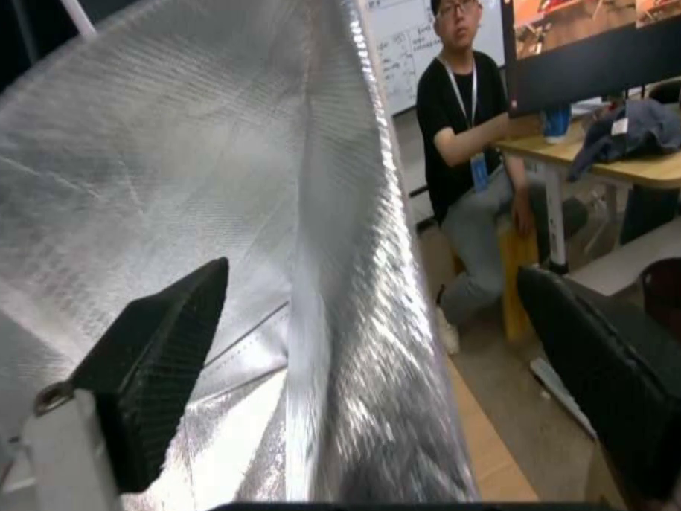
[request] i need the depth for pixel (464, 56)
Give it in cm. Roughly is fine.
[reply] That's 152 centimeters.
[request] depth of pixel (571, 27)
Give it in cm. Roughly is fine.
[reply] Maybe 93 centimeters.
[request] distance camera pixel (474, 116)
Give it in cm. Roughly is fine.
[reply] Its depth is about 154 centimeters.
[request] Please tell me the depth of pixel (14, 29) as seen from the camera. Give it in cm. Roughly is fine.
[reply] Close to 87 centimeters.
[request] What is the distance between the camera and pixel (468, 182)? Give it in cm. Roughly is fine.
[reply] It's roughly 161 centimeters from the lens.
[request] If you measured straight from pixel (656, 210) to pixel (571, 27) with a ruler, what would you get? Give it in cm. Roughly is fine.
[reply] I get 76 centimeters.
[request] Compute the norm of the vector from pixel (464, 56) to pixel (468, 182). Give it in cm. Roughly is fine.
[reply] Roughly 40 centimeters in a straight line.
